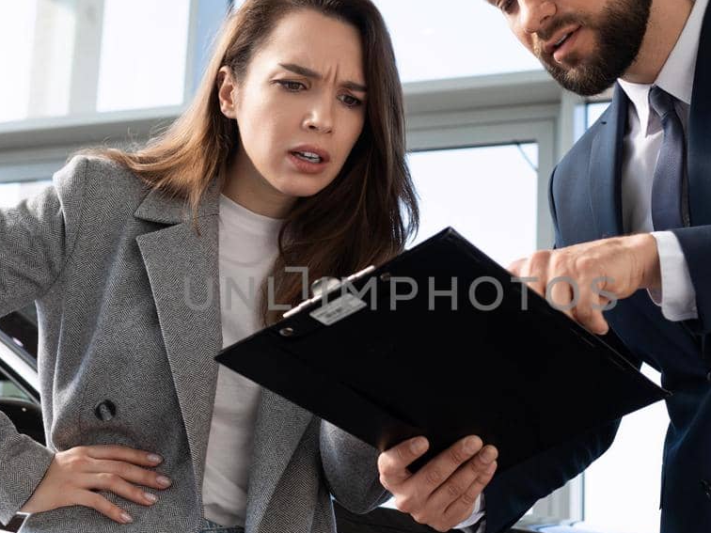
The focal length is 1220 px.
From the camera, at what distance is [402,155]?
1.68m

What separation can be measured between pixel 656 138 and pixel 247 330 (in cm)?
57

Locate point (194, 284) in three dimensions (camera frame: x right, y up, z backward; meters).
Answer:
(-0.19, -0.02, -1.45)

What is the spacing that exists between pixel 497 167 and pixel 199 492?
10.7ft

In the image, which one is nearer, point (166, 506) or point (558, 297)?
point (558, 297)

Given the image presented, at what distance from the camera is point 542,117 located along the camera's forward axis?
444 cm

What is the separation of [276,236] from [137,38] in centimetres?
390

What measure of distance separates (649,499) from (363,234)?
2695 mm

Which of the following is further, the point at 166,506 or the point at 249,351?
the point at 166,506

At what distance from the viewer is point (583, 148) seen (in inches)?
66.4

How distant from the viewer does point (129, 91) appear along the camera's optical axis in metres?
5.21

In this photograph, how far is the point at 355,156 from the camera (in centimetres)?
167

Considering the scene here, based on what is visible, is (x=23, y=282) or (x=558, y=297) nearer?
(x=558, y=297)

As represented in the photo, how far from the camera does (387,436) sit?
1.33 meters

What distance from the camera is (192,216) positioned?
1517 mm

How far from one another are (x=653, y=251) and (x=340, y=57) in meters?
0.60

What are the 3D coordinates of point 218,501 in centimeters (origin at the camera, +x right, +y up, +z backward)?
(-16, -28, -144)

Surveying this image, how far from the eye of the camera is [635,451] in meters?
4.04

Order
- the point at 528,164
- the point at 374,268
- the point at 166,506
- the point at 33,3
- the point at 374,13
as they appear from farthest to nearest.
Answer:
1. the point at 33,3
2. the point at 528,164
3. the point at 374,13
4. the point at 166,506
5. the point at 374,268

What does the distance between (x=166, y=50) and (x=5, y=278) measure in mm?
3909

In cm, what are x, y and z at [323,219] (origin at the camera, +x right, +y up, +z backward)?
(-4, 6, -161)

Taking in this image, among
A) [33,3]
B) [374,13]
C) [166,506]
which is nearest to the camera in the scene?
[166,506]

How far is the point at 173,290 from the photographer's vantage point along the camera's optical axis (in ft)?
4.72
